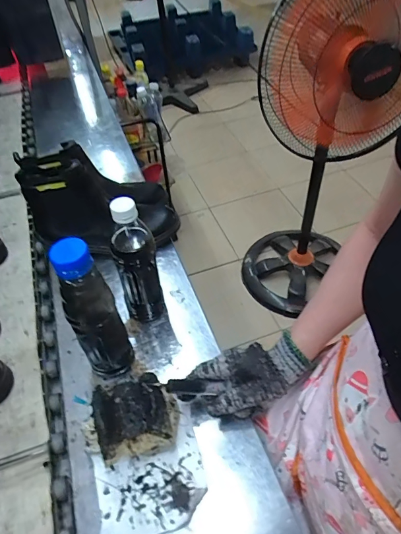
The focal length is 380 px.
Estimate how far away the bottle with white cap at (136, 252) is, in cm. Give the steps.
Edges: (120, 196), (152, 321)
Physical size ≈ 18.2 cm
Size in the image = sqrt((152 - 120)^2 + (321 - 196)^2) = 129 px
Distance from the camera = focal length * physical size / size in the image = 380 * 18.2 / 129 = 53.6 cm
